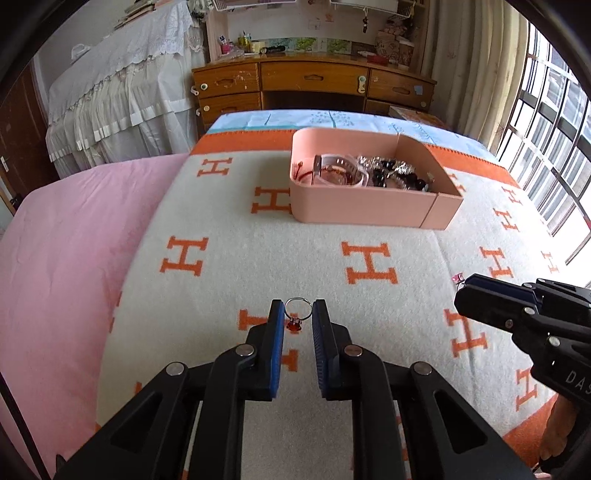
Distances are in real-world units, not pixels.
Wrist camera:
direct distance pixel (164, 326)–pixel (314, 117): 424 millimetres
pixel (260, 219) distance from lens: 227 millimetres
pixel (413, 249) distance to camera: 202 millimetres
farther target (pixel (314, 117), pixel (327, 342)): pixel (314, 117)
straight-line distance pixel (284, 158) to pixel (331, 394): 287 millimetres
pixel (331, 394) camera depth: 66 millimetres
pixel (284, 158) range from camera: 293 millimetres
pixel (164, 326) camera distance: 160 millimetres
